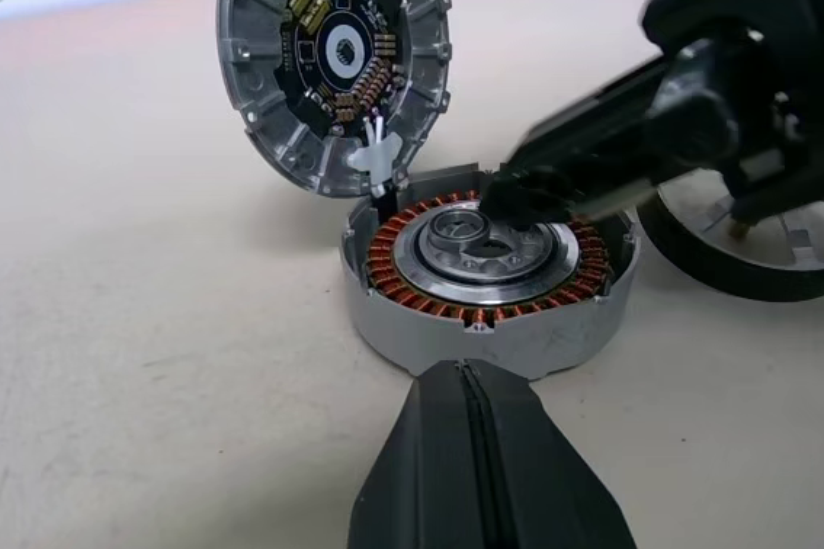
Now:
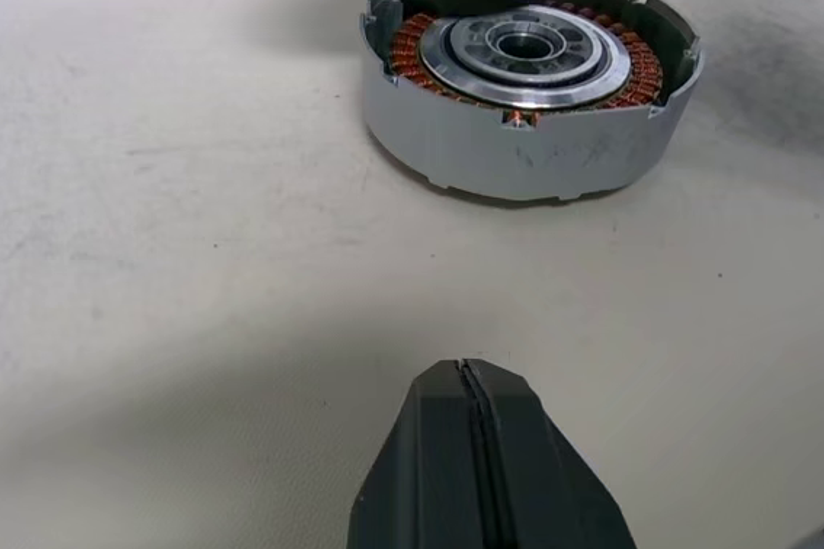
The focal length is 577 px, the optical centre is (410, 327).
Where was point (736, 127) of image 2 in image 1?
[688, 284]
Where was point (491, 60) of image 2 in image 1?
[456, 261]
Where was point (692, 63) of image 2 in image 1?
[631, 246]
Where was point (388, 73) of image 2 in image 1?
[365, 285]
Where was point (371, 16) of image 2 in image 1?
[349, 230]
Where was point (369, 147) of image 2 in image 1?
[357, 340]
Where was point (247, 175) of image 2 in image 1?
[249, 377]
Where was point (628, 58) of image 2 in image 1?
[577, 244]
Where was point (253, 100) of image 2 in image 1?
[253, 303]
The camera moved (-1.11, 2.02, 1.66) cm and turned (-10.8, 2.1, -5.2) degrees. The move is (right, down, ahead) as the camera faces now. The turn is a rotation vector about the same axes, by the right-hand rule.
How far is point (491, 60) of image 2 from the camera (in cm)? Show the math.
In image 1: (456, 261)
Lens distortion: small
With the camera's turn undone = (456, 261) rotated by (10.8, -2.1, 5.2) degrees = (447, 151)
Disparity in y = 151 - 60 = 91 px
Pixels from centre = 151 - 327 = -176 px
Depth = (focal length × move down - pixels from centre × move ahead) / disparity = (577 × 2.02 - (-176) × 1.66) / 91 = (1165.54 - (-292.16)) / 91 = 1457.7 / 91 = 16.0 cm
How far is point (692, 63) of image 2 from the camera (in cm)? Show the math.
In image 1: (631, 246)
Lens distortion: small
With the camera's turn undone = (631, 246) rotated by (10.8, -2.1, 5.2) degrees = (627, 153)
Disparity in y = 153 - 63 = 90 px
Pixels from centre = 153 - 327 = -174 px
Depth = (focal length × move down - pixels from centre × move ahead) / disparity = (577 × 2.02 - (-174) × 1.66) / 90 = (1165.54 - (-288.84)) / 90 = 1454.38 / 90 = 16.2 cm
